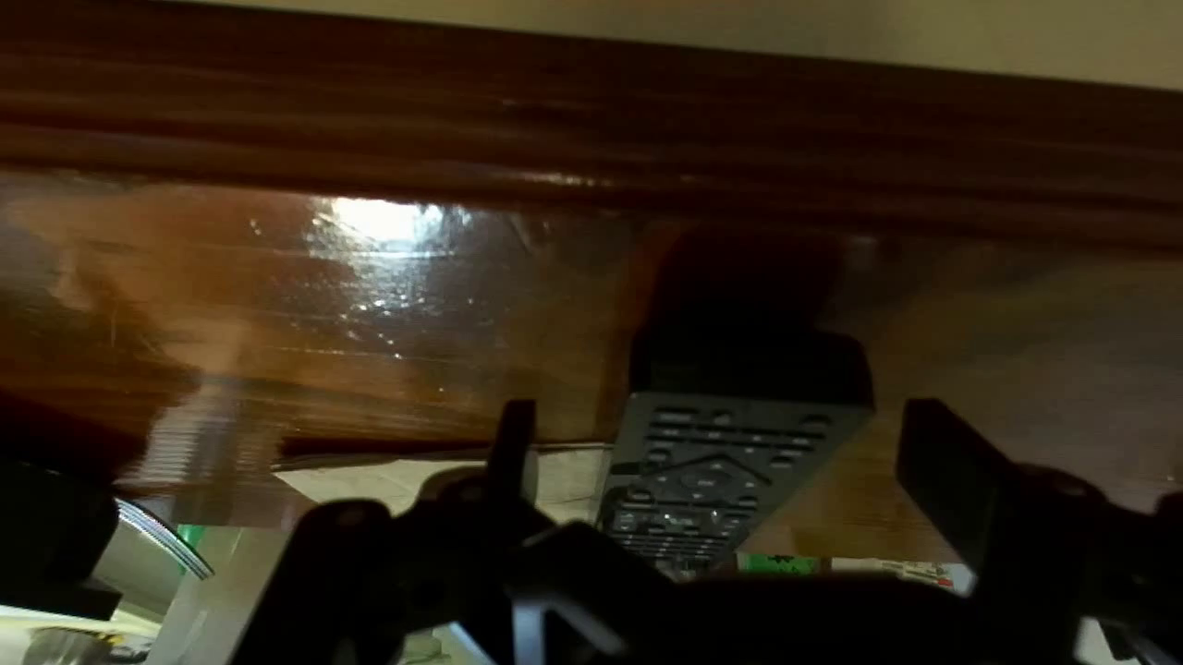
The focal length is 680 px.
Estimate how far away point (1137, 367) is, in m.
0.178
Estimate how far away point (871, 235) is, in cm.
13.8
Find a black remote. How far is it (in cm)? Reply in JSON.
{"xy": [741, 412], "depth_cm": 15.1}
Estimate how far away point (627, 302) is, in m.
0.162
